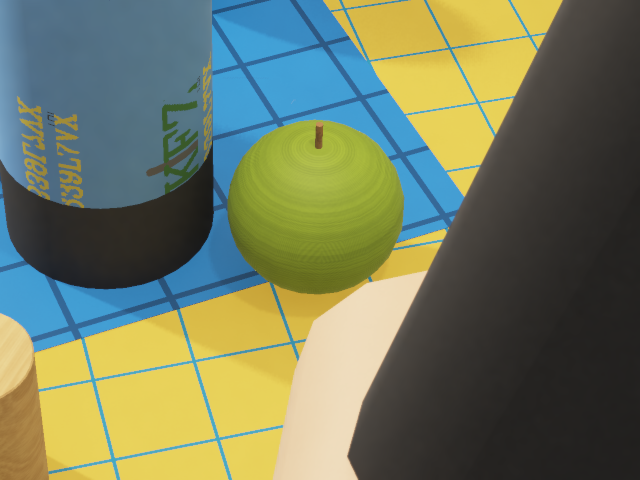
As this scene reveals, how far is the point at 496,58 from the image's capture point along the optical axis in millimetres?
742

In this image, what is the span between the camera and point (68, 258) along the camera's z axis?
25.00 inches

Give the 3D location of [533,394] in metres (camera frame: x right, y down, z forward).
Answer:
(0.032, 0.023, 0.276)

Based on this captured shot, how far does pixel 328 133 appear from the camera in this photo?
622 mm

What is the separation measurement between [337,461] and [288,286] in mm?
300

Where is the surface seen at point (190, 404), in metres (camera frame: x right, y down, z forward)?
(-0.043, 0.055, 0.609)

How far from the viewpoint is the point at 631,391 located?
26.8 centimetres

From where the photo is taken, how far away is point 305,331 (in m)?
0.633

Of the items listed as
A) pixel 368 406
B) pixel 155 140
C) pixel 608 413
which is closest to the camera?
pixel 608 413

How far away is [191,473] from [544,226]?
0.345 m

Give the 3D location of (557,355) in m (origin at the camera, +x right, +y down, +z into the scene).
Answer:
(0.035, 0.017, 0.269)

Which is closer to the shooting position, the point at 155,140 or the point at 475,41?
the point at 155,140

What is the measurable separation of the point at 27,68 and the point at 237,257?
0.118m

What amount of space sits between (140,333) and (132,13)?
0.124 metres

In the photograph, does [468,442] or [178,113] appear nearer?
[468,442]

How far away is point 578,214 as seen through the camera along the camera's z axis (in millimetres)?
255

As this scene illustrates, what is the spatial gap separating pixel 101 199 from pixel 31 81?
0.052 metres

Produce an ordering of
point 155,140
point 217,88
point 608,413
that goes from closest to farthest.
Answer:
1. point 608,413
2. point 155,140
3. point 217,88

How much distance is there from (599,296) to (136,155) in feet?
1.179

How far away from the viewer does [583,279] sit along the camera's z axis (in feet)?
0.847

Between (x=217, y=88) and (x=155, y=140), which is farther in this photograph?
(x=217, y=88)

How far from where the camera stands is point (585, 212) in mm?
253

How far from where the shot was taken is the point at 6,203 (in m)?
0.646
